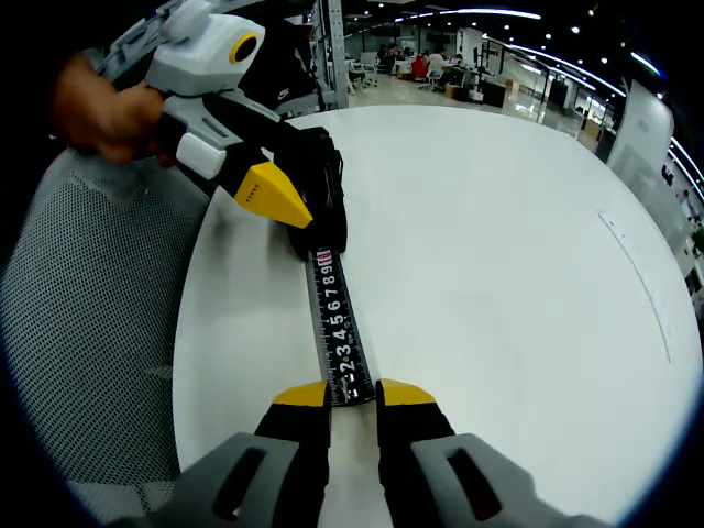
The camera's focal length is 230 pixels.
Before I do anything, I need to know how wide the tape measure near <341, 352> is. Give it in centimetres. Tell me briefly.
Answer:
A grasp on the tape measure near <341, 352> requires a jaw opening of about 2.4cm.
